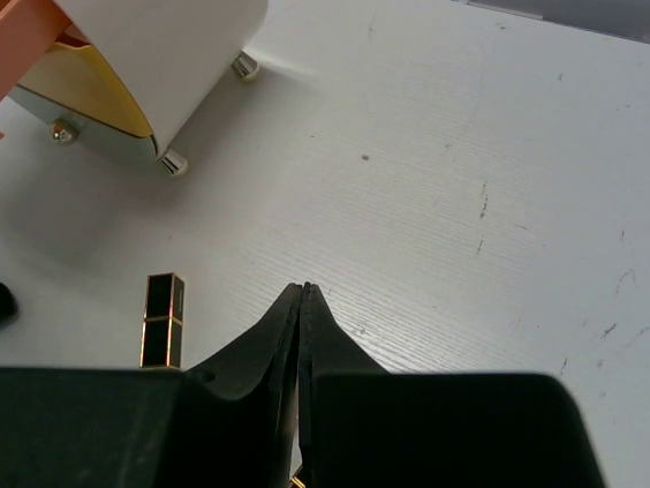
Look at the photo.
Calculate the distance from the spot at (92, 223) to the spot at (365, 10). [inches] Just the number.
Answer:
14.1
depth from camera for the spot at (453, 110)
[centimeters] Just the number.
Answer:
42.0
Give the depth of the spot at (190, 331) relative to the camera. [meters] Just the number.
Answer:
0.357
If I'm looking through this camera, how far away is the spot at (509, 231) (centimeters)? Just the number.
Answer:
36.3
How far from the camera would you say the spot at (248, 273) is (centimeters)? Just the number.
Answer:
37.2
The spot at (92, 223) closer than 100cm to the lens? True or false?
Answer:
true
